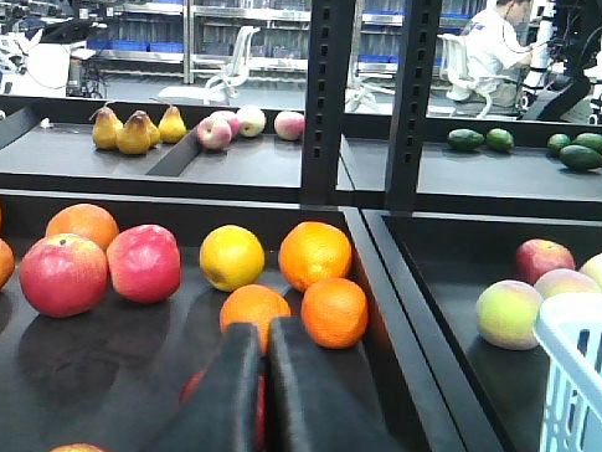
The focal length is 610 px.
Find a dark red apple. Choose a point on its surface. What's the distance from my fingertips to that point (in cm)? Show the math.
Where the fingertips would meet: at (266, 360), depth ≈ 12.0 cm
Dark red apple: at (63, 277), depth ≈ 65.9 cm
Ahead = object depth − fingertip depth = 65.9 − 12.0 = 53.9 cm
Right of the fingertips ≈ -21.5 cm
Down from the fingertips ≈ 4.5 cm
Total distance = √(ahead² + right² + down²) = √(53.9² + (-21.5)² + 4.5²) = 58.2 cm
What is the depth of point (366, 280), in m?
0.688
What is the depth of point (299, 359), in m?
0.107
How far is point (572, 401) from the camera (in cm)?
41.0
